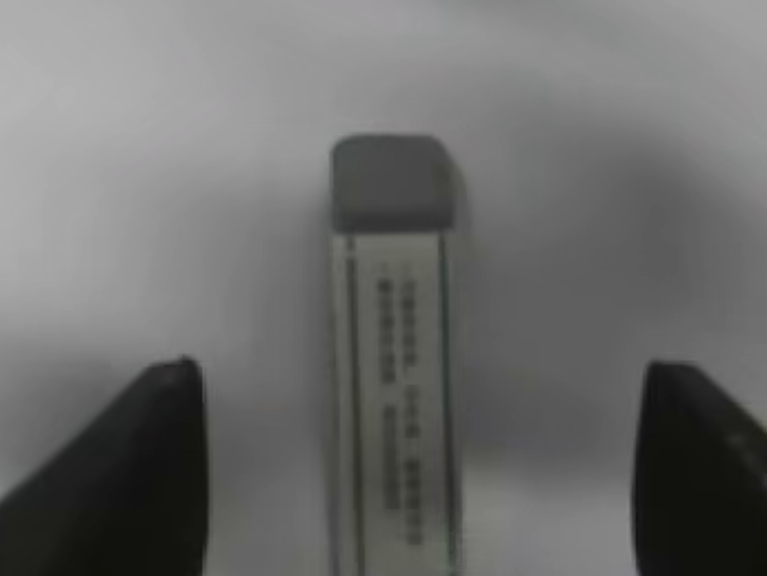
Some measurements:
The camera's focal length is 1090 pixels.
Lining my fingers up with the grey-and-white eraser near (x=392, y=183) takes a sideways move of 0.3 cm left.
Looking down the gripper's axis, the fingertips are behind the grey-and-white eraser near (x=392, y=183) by 3.3 cm.
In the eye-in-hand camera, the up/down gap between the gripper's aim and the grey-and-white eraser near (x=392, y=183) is 2.0 cm up.
